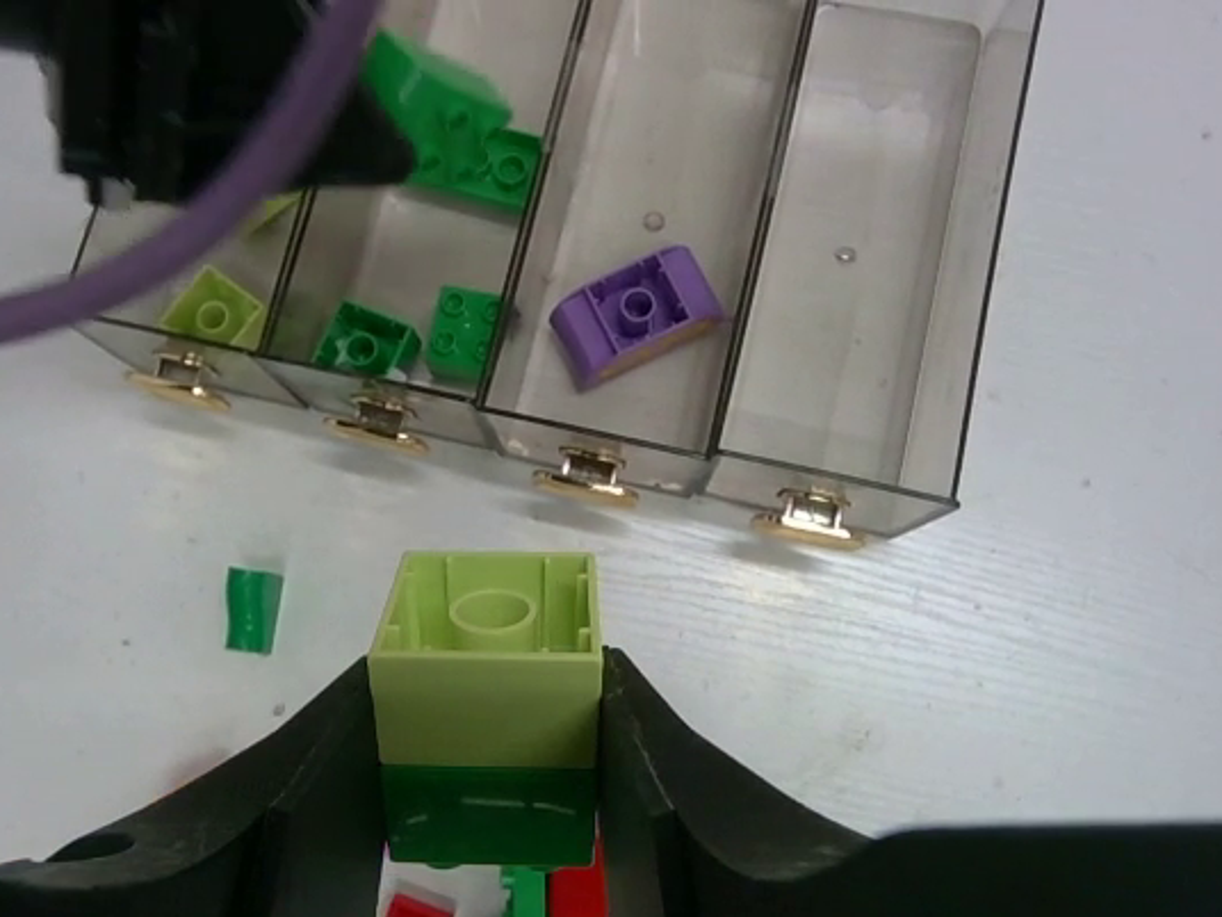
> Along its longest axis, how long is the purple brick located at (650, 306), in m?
0.060 meters
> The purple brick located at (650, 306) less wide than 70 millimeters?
yes
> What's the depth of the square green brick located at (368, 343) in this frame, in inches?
13.9 inches
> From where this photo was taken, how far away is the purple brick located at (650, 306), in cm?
34.8 centimeters
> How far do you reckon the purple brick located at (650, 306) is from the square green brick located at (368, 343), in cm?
11.1 centimeters
